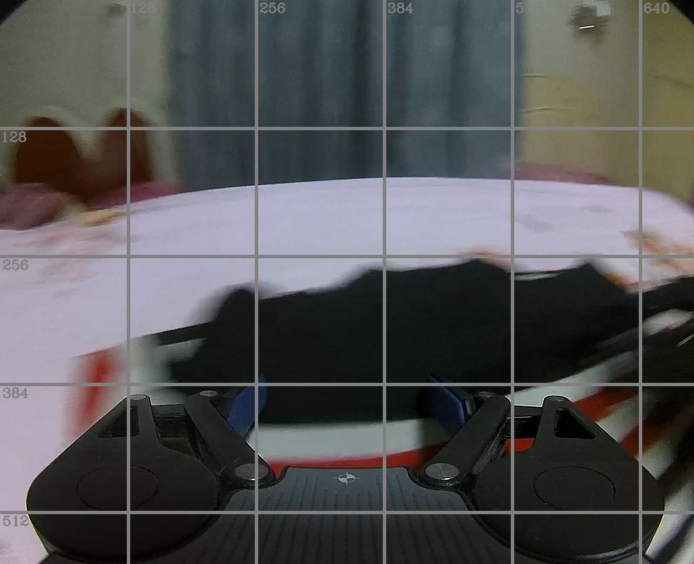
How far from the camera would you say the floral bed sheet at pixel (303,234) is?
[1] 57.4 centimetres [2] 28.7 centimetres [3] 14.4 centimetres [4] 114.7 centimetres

2

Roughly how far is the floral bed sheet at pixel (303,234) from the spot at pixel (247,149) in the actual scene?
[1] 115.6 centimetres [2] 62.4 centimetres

1

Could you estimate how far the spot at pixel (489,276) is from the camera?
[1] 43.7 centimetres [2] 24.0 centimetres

2

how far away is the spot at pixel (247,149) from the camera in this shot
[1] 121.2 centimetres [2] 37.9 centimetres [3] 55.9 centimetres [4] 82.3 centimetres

1

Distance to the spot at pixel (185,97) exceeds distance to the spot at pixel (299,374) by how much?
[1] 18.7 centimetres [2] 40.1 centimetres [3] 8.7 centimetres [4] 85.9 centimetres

4

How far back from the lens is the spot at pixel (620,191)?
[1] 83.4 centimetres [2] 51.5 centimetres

2

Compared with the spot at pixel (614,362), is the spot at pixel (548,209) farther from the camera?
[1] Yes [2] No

1

